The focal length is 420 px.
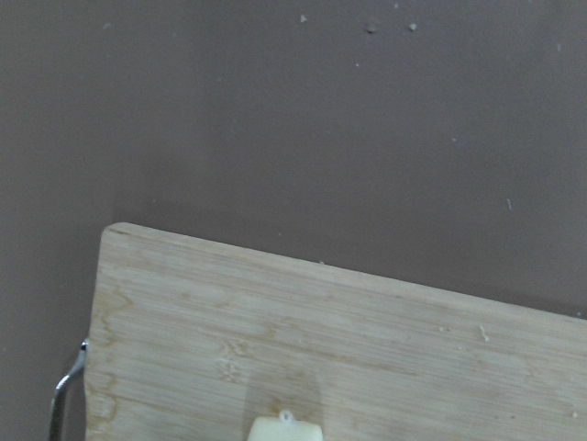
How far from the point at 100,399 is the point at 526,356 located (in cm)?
20.4

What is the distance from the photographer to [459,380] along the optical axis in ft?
0.640

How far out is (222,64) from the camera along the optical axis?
0.663ft

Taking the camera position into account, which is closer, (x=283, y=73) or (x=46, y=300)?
(x=283, y=73)

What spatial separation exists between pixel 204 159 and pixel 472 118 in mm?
129

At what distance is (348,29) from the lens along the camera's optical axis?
0.195 metres

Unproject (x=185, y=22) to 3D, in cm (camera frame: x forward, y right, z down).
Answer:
(20.1, -5.2, -9.3)

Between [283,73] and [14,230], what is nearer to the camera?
[283,73]

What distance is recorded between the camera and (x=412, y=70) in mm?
195

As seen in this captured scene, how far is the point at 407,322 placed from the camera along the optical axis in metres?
0.193

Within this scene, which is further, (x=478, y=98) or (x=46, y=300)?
(x=46, y=300)

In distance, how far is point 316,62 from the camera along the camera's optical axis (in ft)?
0.650

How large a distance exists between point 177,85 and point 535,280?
7.71 inches

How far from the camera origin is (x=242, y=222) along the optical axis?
0.211m

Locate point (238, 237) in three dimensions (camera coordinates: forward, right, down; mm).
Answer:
(212, -28, 9)

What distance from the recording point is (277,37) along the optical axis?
0.650 ft

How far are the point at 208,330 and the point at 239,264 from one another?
0.036 meters

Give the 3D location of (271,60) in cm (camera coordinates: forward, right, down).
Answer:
(20.0, -1.1, -7.5)

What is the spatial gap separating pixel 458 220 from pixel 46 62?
216 mm

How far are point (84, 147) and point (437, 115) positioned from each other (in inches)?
6.84

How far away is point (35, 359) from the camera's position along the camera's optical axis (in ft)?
0.763
